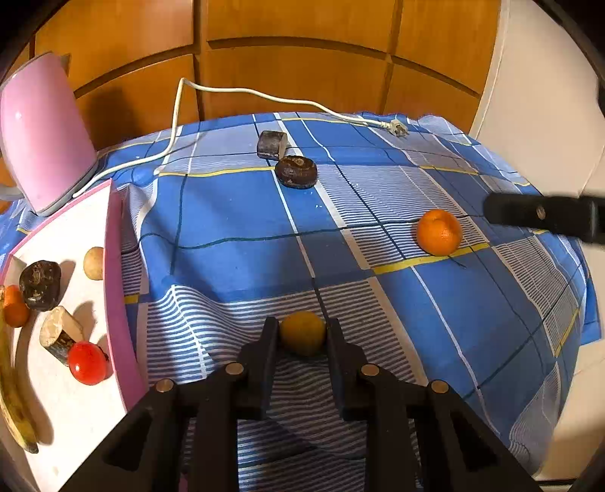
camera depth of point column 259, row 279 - 5.9 inches.
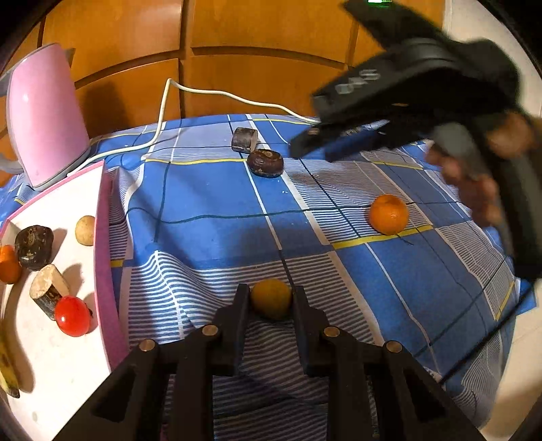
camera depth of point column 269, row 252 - 6.1 inches.
